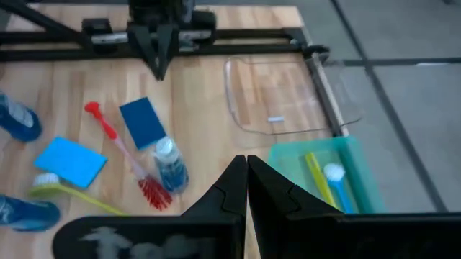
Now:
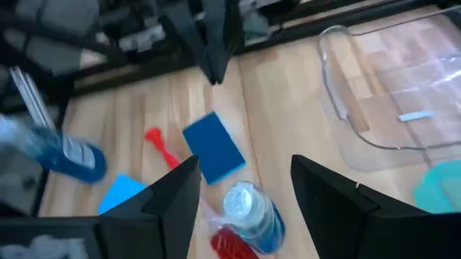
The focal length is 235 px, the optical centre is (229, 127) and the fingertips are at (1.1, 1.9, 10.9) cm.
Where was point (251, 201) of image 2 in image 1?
[172, 146]
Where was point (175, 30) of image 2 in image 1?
[137, 42]
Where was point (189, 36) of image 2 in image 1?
[147, 48]
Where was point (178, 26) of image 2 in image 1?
[140, 40]
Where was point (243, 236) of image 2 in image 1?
[164, 170]
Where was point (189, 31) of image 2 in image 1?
[147, 45]
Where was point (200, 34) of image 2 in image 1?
[153, 48]
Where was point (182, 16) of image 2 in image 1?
[145, 36]
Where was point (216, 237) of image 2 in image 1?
[142, 180]
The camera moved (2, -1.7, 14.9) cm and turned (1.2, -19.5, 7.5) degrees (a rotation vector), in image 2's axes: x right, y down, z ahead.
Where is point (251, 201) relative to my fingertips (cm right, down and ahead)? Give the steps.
Match in image 1: (172, 146)
Lens distortion: small
Without the rotation = (172, 146) rotated by (-1.2, 19.5, -7.5) degrees = (256, 152)
Disparity in y = 152 - 201 = -49 px
Pixels from centre = 152 - 127 = 25 px
Depth = (focal length · move down - pixels from centre · move ahead) / disparity = (235 · (-1.7) - 25 · 14.9) / (-49) = (-399.5 - 372.5) / (-49) = -772 / (-49) = 15.8 cm
Right of the camera = (x - centre x) · depth / focal length = (251 - 229) · 15.8 / 235 = 1.5 cm
Down from the camera = (y - centre y) · depth / focal length = (201 - 127) · 15.8 / 235 = 5.0 cm
From the fingertips = (right, down, depth) - fingertips = (1.5, 5.0, 15.8) - (1.1, 1.9, 10.9) = (0.4, 3.1, 4.9) cm
Between the fingers? no
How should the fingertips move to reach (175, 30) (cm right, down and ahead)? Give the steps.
Match in image 1: (137, 42)
Lens distortion: small
Without the rotation = (137, 42) rotated by (-1.2, 19.5, -7.5) degrees = (212, 60)
Disparity in x = 212 - 175 = 37 px
Pixels from centre = 212 - 229 = -17 px
Depth = (focal length · move right - pixels from centre · move ahead) / disparity = (235 · 2 - (-17) · 14.9) / 37 = (470 - (-253.3)) / 37 = 723.3 / 37 = 19.5 cm
Right of the camera = (x - centre x) · depth / focal length = (175 - 229) · 19.5 / 235 = -4.5 cm
Down from the camera = (y - centre y) · depth / focal length = (30 - 127) · 19.5 / 235 = -8.0 cm
From the fingertips = (right, down, depth) - fingertips = (-4.5, -8.0, 19.5) - (1.1, 1.9, 10.9) = (-5.6, -9.9, 8.6) cm
Between the fingers? no
